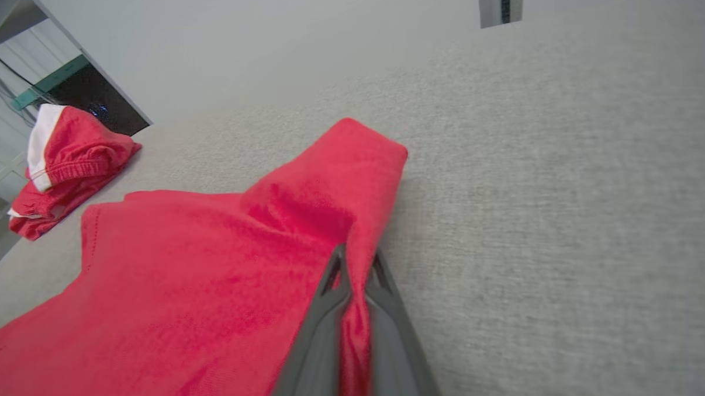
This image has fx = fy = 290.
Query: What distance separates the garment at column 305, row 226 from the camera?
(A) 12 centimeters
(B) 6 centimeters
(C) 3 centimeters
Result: (A)
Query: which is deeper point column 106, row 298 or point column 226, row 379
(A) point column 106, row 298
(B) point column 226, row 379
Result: (A)
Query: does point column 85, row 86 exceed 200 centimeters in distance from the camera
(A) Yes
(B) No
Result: (B)
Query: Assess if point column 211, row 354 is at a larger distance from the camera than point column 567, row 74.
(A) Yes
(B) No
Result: (B)
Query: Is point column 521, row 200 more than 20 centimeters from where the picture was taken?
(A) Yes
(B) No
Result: (B)
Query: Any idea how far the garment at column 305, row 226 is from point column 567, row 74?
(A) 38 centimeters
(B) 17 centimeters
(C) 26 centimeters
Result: (B)
